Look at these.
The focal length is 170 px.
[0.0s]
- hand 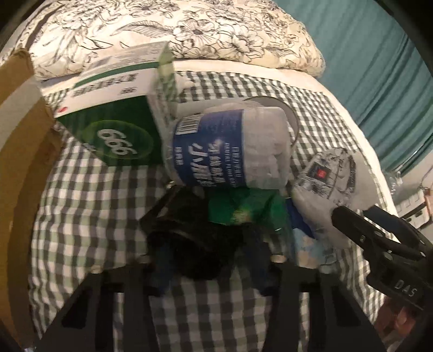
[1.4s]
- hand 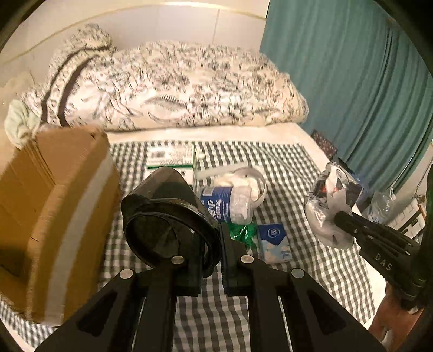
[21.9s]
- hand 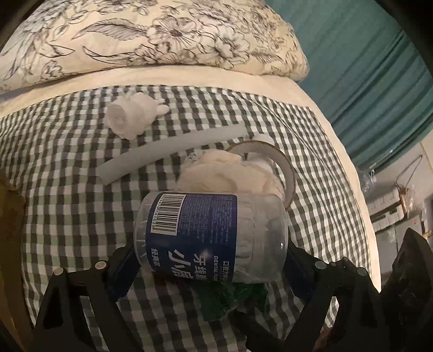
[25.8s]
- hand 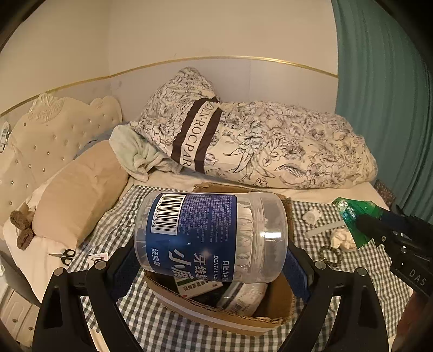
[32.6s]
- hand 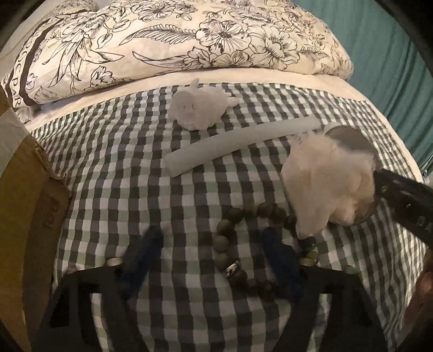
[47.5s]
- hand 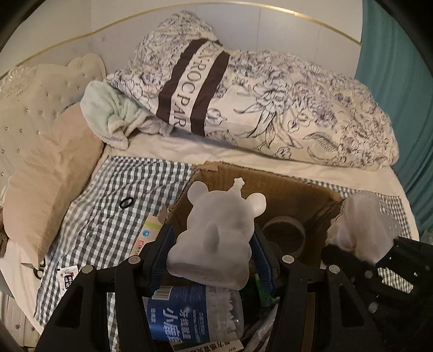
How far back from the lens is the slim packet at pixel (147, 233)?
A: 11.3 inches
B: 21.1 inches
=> A
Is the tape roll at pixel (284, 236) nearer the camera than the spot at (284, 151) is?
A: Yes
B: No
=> A
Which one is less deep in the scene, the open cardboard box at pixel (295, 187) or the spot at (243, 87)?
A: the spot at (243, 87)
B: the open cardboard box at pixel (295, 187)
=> B
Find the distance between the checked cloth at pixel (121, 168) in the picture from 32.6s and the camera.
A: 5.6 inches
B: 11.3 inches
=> A
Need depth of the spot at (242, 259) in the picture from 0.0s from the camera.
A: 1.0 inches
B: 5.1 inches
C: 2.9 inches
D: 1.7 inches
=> B
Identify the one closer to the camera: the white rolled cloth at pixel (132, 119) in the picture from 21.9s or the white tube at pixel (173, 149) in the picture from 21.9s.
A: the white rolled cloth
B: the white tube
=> A
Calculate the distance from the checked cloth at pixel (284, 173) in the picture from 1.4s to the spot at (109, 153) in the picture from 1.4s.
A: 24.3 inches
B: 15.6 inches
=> B
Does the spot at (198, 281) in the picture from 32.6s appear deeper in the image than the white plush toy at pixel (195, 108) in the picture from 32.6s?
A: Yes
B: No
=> B
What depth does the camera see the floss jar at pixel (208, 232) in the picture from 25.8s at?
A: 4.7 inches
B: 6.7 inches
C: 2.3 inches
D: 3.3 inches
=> D
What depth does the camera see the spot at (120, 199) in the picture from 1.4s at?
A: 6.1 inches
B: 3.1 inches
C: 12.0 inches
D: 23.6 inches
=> C
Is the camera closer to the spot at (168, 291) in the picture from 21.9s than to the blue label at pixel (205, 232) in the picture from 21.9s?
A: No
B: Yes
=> A
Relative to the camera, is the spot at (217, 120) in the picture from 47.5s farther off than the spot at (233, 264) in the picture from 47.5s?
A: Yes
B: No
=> A
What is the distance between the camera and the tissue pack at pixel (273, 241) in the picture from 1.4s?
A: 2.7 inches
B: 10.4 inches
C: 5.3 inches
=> B
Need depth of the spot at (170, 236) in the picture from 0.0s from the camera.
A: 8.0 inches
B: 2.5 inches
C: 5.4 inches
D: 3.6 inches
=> D
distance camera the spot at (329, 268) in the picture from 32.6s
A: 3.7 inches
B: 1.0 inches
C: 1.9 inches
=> A
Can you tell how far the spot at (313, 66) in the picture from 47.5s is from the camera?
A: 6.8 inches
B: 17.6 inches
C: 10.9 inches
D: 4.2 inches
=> B
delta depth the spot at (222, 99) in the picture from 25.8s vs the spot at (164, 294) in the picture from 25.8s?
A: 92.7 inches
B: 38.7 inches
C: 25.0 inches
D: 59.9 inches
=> B
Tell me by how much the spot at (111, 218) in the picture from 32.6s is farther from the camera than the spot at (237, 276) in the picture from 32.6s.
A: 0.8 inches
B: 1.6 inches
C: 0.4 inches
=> A
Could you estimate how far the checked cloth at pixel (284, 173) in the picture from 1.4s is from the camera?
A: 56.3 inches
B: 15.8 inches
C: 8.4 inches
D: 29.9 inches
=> B
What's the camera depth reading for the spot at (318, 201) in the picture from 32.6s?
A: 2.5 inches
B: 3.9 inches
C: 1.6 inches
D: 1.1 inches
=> B
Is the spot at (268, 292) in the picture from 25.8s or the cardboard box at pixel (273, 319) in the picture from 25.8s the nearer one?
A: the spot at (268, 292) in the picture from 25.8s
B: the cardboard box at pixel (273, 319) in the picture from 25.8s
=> B
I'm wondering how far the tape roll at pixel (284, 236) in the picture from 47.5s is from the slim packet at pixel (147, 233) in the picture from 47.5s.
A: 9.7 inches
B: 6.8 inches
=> A
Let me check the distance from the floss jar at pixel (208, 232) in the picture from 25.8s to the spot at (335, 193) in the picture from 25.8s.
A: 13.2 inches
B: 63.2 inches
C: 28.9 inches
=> C
